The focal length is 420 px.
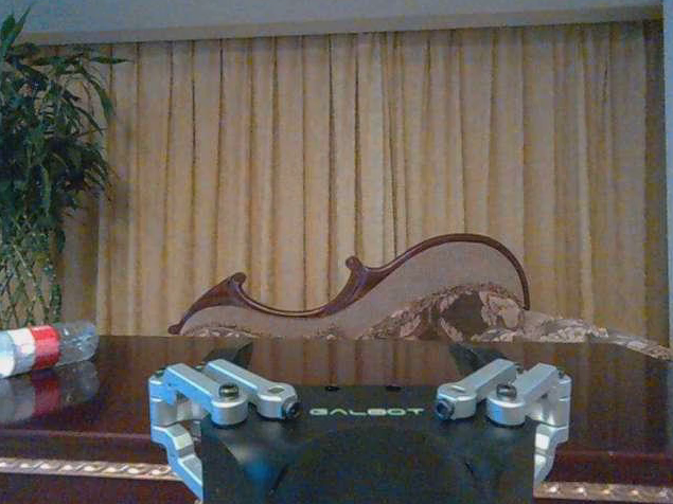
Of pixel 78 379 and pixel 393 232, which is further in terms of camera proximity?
pixel 393 232

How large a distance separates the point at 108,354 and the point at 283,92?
2.212m

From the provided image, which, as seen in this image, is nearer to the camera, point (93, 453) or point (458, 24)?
point (93, 453)

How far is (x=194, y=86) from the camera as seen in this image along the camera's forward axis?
8.566 ft

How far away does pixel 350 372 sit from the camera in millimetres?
585

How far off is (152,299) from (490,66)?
2.540 metres

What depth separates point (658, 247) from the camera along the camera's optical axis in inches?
94.73

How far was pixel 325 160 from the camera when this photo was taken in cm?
253.3

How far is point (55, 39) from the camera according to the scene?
2.521 m

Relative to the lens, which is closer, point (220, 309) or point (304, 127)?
point (220, 309)

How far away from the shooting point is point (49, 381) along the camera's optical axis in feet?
1.736

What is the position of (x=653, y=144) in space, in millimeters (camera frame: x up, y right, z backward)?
(630, 1854, -2428)

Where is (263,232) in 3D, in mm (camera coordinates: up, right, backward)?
(120, -449, -2550)

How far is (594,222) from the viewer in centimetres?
243.2

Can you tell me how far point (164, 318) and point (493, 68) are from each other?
2.551m

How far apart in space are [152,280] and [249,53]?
1557 millimetres

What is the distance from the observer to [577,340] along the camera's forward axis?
4.225 feet

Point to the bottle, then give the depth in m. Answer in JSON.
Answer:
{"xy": [46, 349], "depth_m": 0.569}
